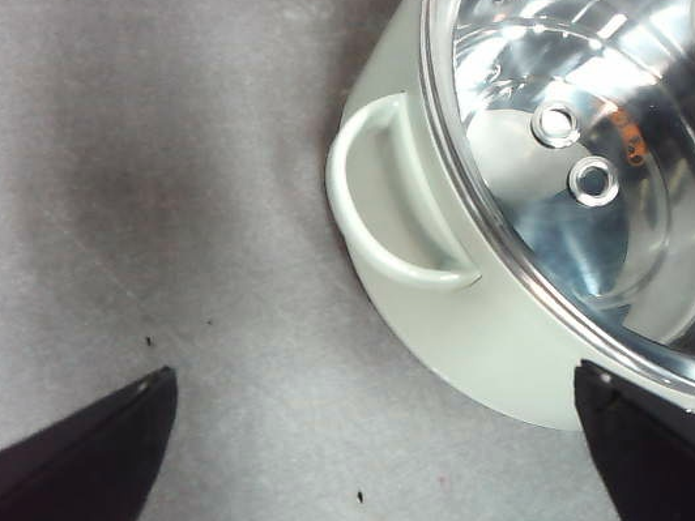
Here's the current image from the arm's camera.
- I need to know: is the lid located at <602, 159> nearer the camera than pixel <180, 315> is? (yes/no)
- no
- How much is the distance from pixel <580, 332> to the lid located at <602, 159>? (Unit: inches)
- Around 8.0 in, point to point.
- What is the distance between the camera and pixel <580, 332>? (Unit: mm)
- It's 187 mm away.
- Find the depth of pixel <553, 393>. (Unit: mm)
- It's about 231 mm away.
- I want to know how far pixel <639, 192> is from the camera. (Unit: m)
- I'd say 0.345 m.
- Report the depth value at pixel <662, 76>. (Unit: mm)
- It's about 325 mm away.
